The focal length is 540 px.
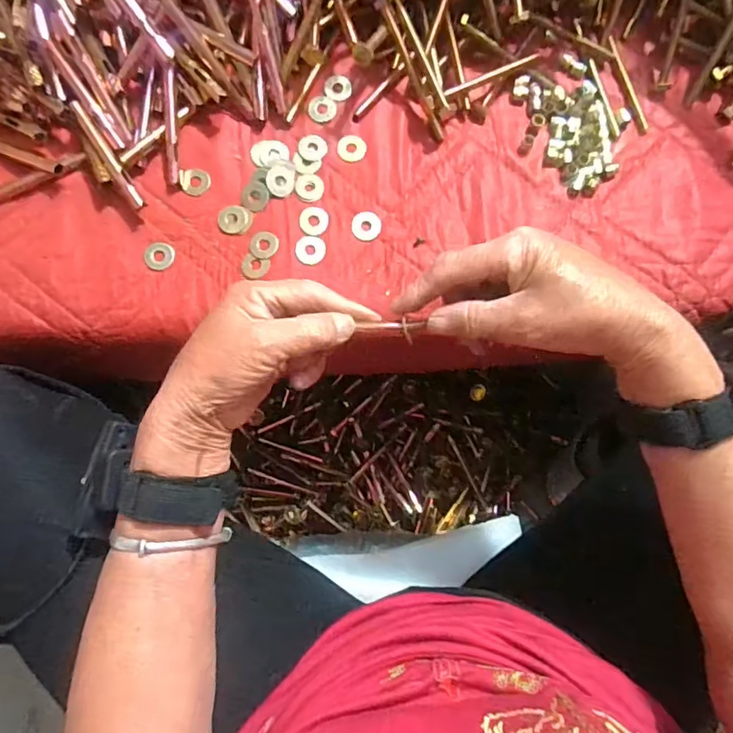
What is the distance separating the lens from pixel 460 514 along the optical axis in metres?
0.641

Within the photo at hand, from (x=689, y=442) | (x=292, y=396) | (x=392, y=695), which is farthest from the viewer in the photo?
(x=292, y=396)

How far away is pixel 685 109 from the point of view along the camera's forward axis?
0.437 meters

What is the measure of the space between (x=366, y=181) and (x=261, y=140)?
0.087 meters

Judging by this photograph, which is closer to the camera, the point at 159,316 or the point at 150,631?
the point at 150,631

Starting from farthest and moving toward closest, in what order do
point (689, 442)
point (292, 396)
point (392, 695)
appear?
point (292, 396) → point (392, 695) → point (689, 442)

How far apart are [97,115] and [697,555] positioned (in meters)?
0.484

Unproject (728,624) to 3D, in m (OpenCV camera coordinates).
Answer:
(0.201, 0.143, 0.299)

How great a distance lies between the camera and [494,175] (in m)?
0.419

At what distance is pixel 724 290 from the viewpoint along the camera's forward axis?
1.335ft

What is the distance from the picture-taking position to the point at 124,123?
39.8 centimetres

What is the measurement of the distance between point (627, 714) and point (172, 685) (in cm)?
26.1

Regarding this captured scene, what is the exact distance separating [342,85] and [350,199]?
9.4 cm

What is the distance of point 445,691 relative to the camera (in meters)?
0.324

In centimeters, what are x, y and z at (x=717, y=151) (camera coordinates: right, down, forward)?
(28.0, -17.2, 43.1)

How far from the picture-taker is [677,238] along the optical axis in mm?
408

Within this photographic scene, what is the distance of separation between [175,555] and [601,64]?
18.99 inches

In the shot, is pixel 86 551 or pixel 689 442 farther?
pixel 86 551

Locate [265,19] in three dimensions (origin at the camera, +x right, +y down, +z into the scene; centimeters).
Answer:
(-7.4, -25.3, 39.3)

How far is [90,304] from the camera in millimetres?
400

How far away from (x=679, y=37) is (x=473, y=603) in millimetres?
455

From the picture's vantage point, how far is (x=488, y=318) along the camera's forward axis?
0.985 ft

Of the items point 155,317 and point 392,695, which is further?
point 155,317
